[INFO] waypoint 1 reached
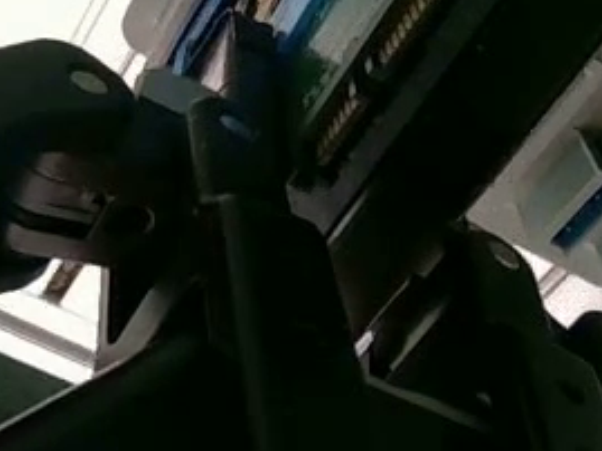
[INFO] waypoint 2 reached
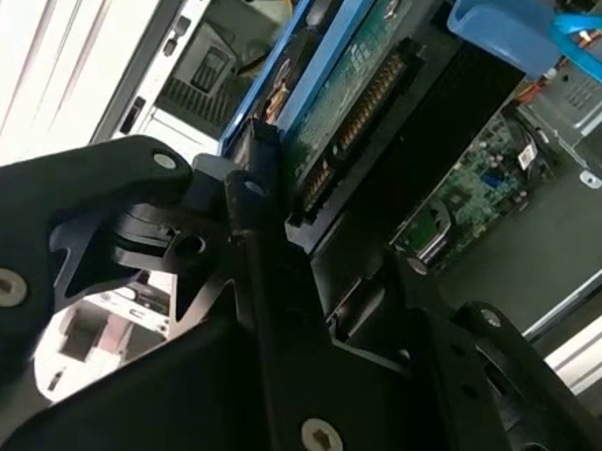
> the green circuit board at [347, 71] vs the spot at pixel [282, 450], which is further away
green circuit board at [347, 71]
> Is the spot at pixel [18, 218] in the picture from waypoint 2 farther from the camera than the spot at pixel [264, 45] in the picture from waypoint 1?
No.
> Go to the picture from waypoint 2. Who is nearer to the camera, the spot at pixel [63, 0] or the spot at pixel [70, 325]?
spot at pixel [63, 0]
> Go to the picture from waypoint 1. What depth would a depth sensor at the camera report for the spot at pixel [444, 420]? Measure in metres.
0.09
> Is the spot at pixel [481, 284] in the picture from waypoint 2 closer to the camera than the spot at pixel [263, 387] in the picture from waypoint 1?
No.
